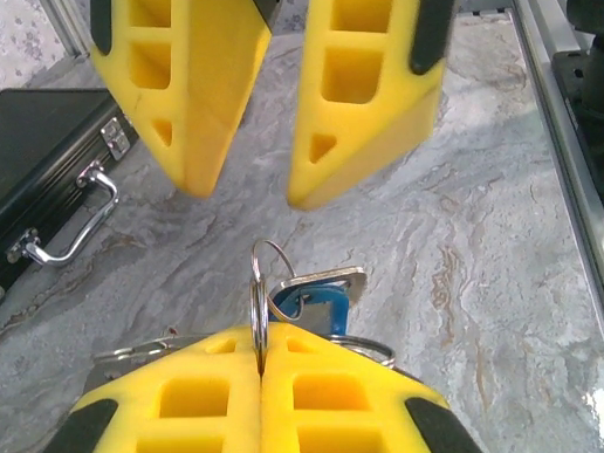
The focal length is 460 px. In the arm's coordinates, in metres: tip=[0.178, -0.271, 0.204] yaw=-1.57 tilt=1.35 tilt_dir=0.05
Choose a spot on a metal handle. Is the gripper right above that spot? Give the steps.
Metal handle: pixel (73, 224)
Going straight down, the gripper lands: below the image
Offset right in the image ~ -0.226 m
Offset up in the image ~ 0.269 m
Image right, in the arm's axes = (cos(yaw), sin(yaw)) = (cos(-1.57), sin(-1.57)) = (0.001, -1.000)
Image up, in the arm's axes = (-sin(yaw), cos(yaw)) = (1.000, 0.001)
Move = offset right * image right + offset up * image up = -0.226 * (0.001, -1.000) + 0.269 * (1.000, 0.001) = (0.269, 0.226) m
Goal = tip + move = (0.178, -0.271) + (0.269, 0.226) = (0.447, -0.045) m
Distance to move = sqrt(0.269**2 + 0.226**2) = 0.351 m
Lined up (within 0.02 m)? 0.351 >= 0.02, so no
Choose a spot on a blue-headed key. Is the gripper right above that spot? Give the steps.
Blue-headed key: pixel (314, 302)
Going straight down, the gripper lands: below the image
Offset right in the image ~ 0.012 m
Offset up in the image ~ 0.018 m
Image right, in the arm's axes = (cos(yaw), sin(yaw)) = (cos(-1.57), sin(-1.57)) = (0.001, -1.000)
Image up, in the arm's axes = (-sin(yaw), cos(yaw)) = (1.000, 0.001)
Move = offset right * image right + offset up * image up = 0.012 * (0.001, -1.000) + 0.018 * (1.000, 0.001) = (0.018, -0.012) m
Goal = tip + move = (0.178, -0.271) + (0.018, -0.012) = (0.196, -0.283) m
Distance to move = sqrt(0.018**2 + (-0.012)**2) = 0.022 m
Lined up (within 0.02 m)? 0.022 >= 0.02, so no
